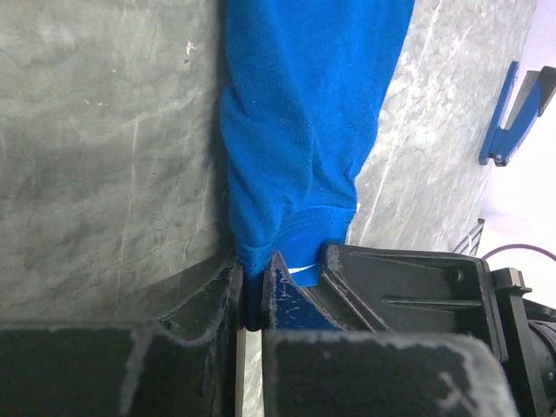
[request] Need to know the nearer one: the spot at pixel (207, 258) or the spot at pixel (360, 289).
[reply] spot at pixel (207, 258)
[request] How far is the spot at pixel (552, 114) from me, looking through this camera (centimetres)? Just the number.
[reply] 61.1
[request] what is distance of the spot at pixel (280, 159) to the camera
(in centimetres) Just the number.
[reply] 12.9
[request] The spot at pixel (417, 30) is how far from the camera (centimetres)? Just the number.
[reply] 23.6
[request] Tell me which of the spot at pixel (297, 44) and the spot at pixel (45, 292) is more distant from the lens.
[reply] spot at pixel (297, 44)
